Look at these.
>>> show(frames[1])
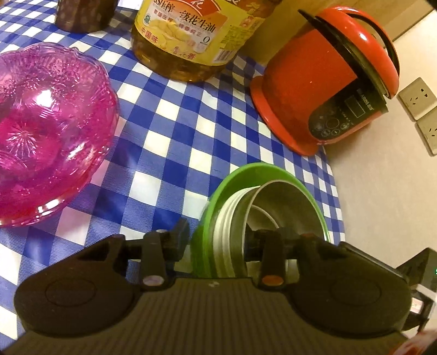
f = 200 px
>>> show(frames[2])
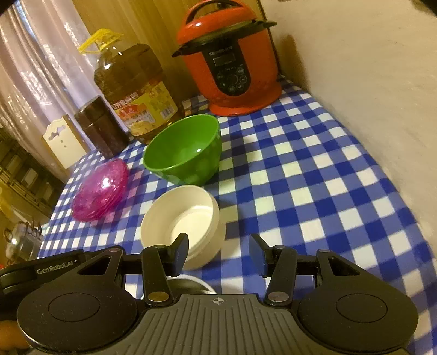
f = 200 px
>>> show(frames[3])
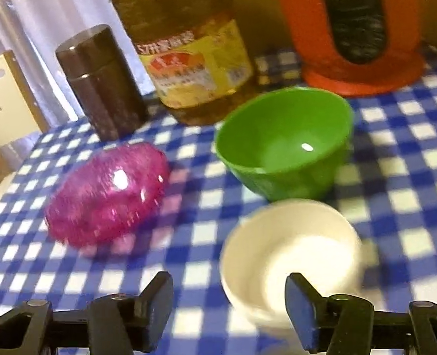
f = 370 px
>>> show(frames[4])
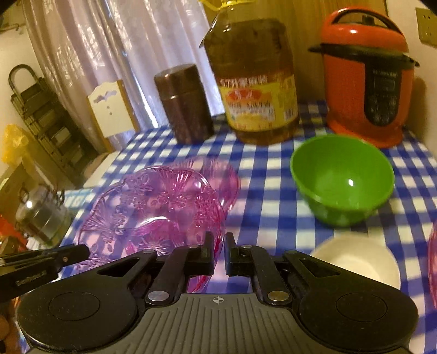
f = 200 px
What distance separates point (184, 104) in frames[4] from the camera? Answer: 450 mm
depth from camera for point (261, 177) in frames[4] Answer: 365 mm
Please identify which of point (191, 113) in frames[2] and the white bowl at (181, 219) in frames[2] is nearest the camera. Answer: the white bowl at (181, 219) in frames[2]
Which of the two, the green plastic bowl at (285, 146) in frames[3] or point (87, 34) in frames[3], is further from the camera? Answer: point (87, 34) in frames[3]
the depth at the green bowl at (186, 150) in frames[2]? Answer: 410 mm
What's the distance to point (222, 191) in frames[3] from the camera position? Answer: 456 mm
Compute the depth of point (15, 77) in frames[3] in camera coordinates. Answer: 1326 mm
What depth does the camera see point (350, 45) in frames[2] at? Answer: 196 mm
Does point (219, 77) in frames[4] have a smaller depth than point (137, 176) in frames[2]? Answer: yes
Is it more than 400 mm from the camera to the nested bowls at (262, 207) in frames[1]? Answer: no
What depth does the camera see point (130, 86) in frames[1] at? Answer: 225 mm
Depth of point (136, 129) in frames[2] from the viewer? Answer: 496 mm
